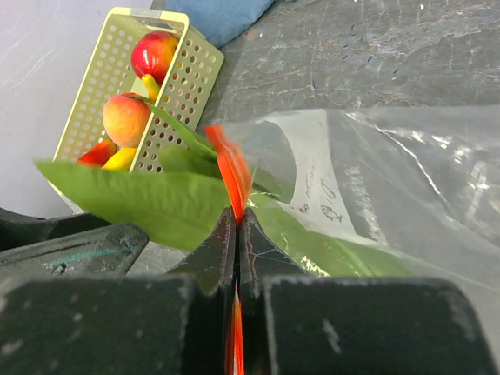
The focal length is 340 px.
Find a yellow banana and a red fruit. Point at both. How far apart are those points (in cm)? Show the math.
Yellow banana: at (119, 163), depth ≈ 47.7 cm
Red fruit: at (152, 54), depth ≈ 45.7 cm
Offset in the image plane ≈ 15.5 cm
Depth offset = 47.7 - 45.7 = 2.0 cm
Distance = sqrt(offset in the image plane^2 + depth offset^2) = sqrt(15.5^2 + 2.0^2) = 15.6 cm
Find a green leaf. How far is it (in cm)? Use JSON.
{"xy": [170, 206], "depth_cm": 20.2}
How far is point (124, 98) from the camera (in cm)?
43.4
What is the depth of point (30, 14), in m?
0.543
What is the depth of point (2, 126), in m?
0.566
